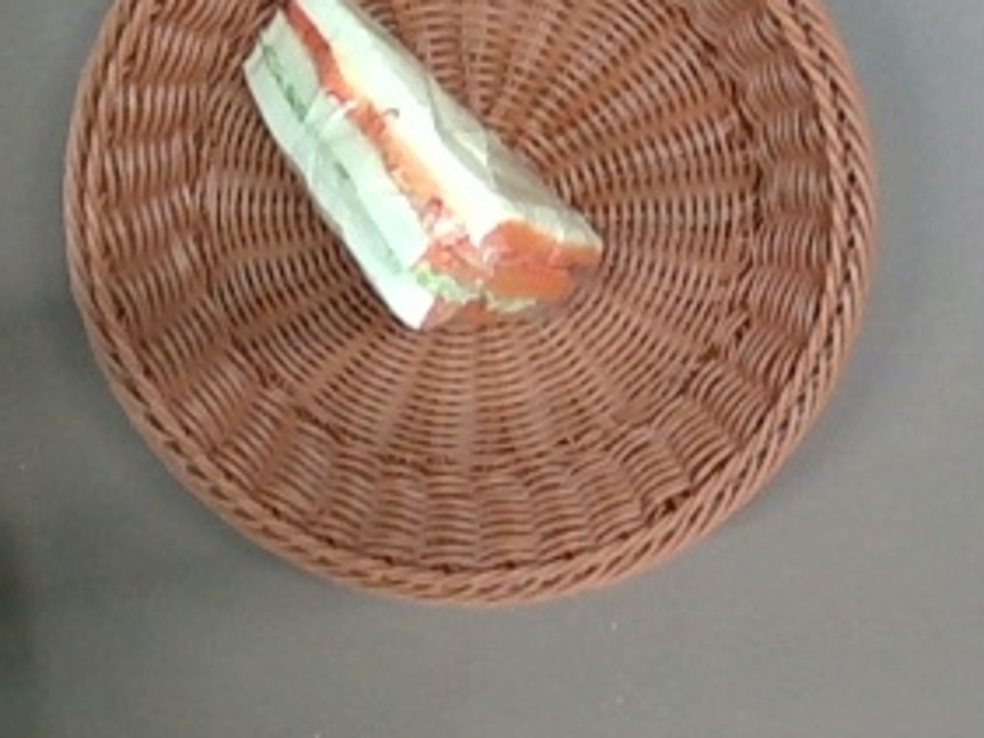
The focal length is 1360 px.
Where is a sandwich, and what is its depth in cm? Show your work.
Pixel: (407, 152)
Opposite edges: (335, 233), (457, 107)
Size in pixels = √((457 − 335)² + (233 − 107)²) = 175 px
Physical size ≈ 5.7 cm
Depth = focal length × physical size ÷ size in pixels = 1360 × 5.7 ÷ 175 = 44.3 cm
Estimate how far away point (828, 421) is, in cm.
55.7
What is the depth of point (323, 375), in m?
0.55
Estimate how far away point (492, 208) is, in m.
0.43
